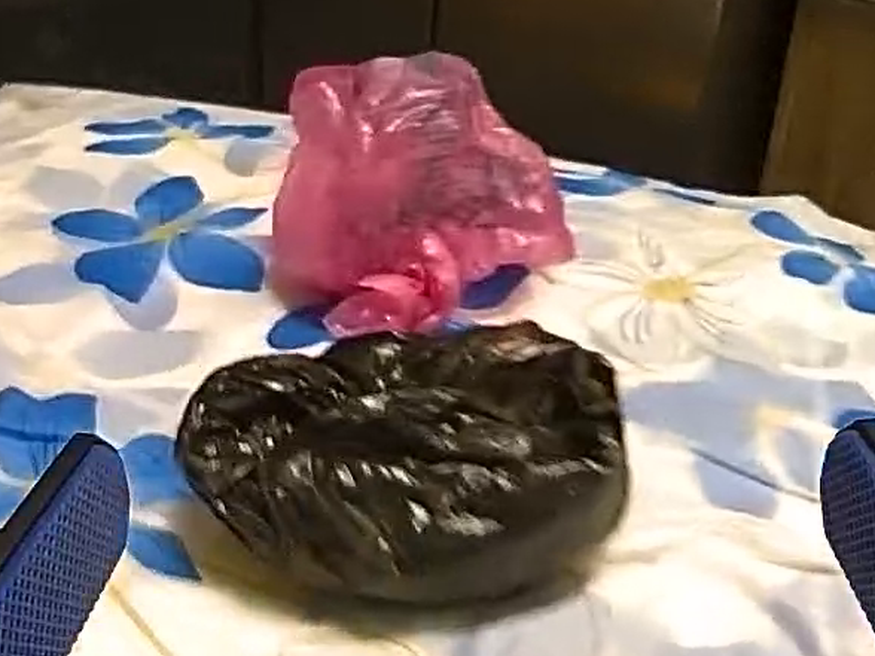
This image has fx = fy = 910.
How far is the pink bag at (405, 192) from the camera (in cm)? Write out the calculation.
Actual size ~ 10.3 cm
Endpoints: (274, 211), (549, 172)
Apparent size = sqrt((549 - 274)**2 + (211 - 172)**2) = 278 px
Depth = focal length * actual size / apparent size = 910 * 10.3 / 278 = 33.7 cm
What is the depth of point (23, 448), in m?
0.222
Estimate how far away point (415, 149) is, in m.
0.309
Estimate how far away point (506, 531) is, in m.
0.189
